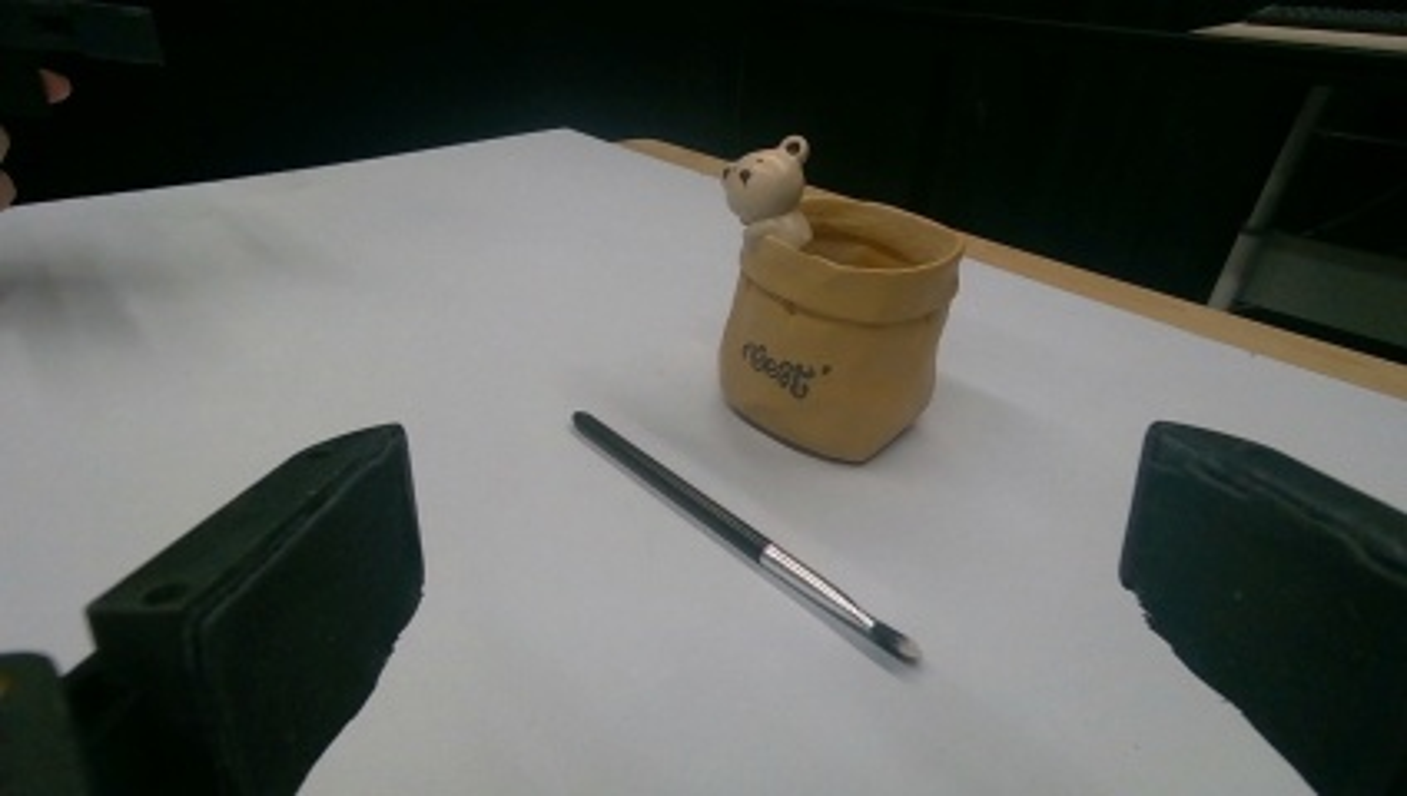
The physical width of the small tan pot comes out to 7.4 cm.
The small tan pot lies at roughly 24.5 cm from the camera.
